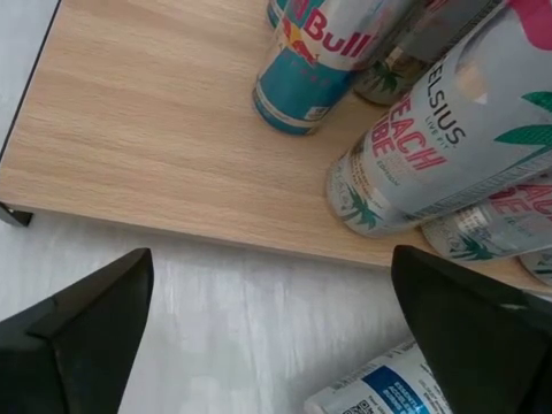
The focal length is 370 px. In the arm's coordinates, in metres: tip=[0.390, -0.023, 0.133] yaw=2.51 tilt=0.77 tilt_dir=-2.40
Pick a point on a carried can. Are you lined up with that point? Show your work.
Carried can: pixel (545, 213)
Spot straight below the gripper: (211, 317)
Gap right in the image ≈ 0.128 m
Gap up in the image ≈ 0.033 m
Image right, in the arm's axes = (cos(yaw), sin(yaw)) = (cos(2.51), sin(2.51)) = (-0.807, 0.590)
Image up, in the arm's axes = (-sin(yaw), cos(yaw)) = (-0.590, -0.807)
Move = gap right × image right + gap up × image up = 0.128 × (-0.807, 0.590) + 0.033 × (-0.590, -0.807) = (-0.123, 0.049) m
New position = tip + move = (0.390, -0.023) + (-0.123, 0.049) = (0.267, 0.026) m
Length of the move = √((-0.123)² + 0.049²) = 0.132 m
Lined up (within 0.02 m)? 0.132 ≥ 0.02, so no
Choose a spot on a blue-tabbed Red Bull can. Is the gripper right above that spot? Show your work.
Blue-tabbed Red Bull can: pixel (331, 33)
Spot straight below the gripper: (211, 317)
Gap right in the image ≈ 0.031 m
Gap up in the image ≈ 0.103 m
Image right, in the arm's axes = (cos(yaw), sin(yaw)) = (cos(2.51), sin(2.51)) = (-0.807, 0.590)
Image up, in the arm's axes = (-sin(yaw), cos(yaw)) = (-0.590, -0.807)
Move = gap right × image right + gap up × image up = 0.031 × (-0.807, 0.590) + 0.103 × (-0.590, -0.807) = (-0.086, -0.065) m
New position = tip + move = (0.390, -0.023) + (-0.086, -0.065) = (0.304, -0.088) m
Length of the move = √((-0.086)² + (-0.065)²) = 0.108 m
Lined up (within 0.02 m)? 0.108 ≥ 0.02, so no
